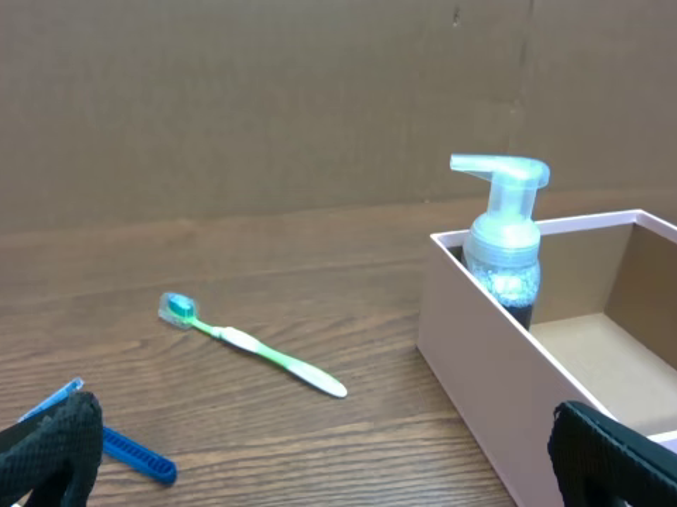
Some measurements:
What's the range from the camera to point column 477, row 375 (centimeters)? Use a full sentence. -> In this image, the depth of point column 477, row 375 is roughly 28.5 cm.
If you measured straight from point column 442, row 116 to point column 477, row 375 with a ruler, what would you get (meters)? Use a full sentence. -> As the crow flies, point column 442, row 116 to point column 477, row 375 is 0.409 m.
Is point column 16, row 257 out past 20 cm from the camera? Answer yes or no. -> Yes.
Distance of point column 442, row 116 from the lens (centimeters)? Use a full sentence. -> The distance between the lens and point column 442, row 116 is 60.1 cm.
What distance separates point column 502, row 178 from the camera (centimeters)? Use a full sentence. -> In this image, the depth of point column 502, row 178 is roughly 26.5 cm.
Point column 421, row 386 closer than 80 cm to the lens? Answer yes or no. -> Yes.
